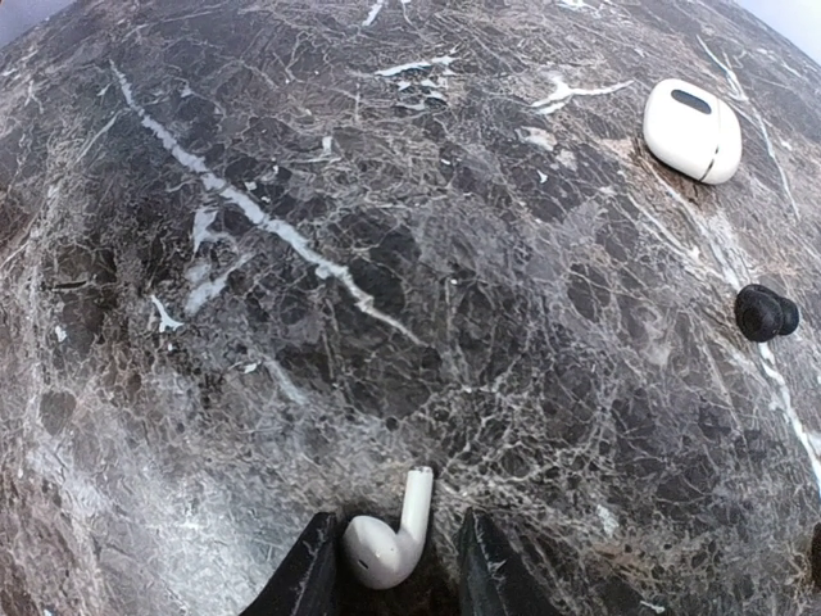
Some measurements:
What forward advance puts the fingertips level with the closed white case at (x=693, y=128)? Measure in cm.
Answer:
8.9 cm
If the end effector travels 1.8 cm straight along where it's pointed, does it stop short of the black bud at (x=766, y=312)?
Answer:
Yes
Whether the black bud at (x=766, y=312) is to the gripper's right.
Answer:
Yes
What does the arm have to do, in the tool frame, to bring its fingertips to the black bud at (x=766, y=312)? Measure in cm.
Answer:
11.7 cm right, then 4.1 cm up, then 3.4 cm forward
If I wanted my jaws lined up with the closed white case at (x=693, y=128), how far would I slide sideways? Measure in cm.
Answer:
11.3 cm right
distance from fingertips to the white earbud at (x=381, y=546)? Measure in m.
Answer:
0.006 m
